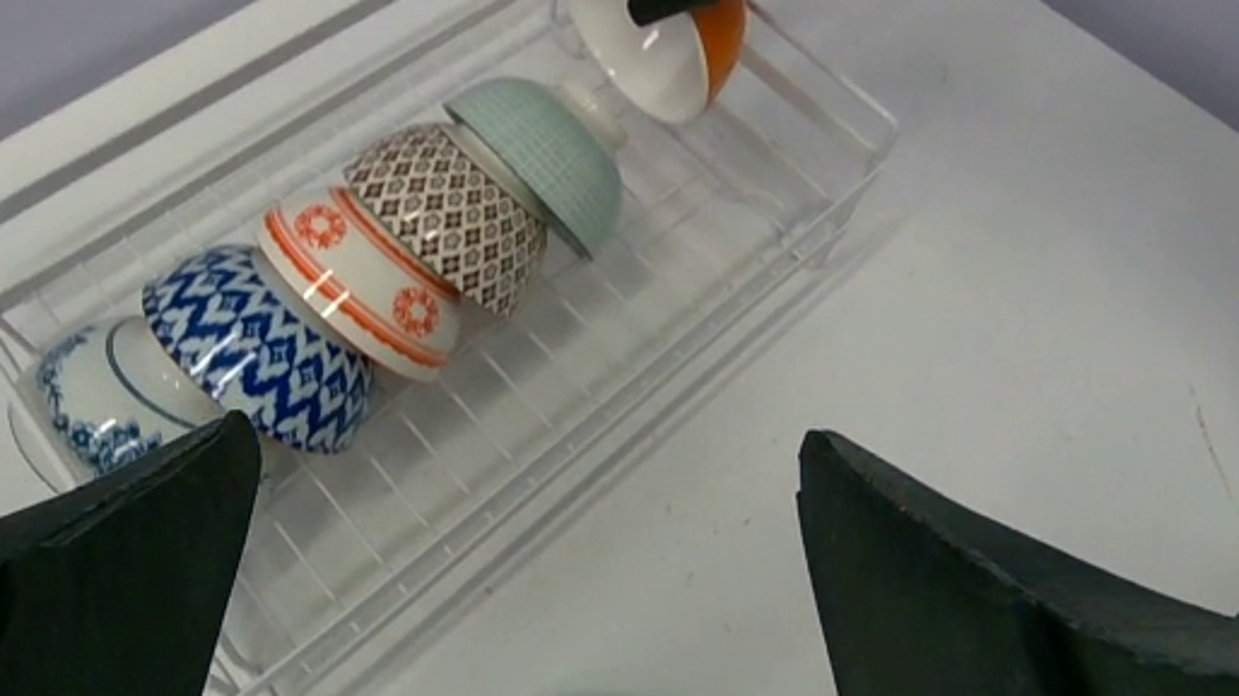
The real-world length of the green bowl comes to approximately 9.7 centimeters.
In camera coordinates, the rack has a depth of 48.9 centimeters.
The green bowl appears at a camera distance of 45.0 centimeters.
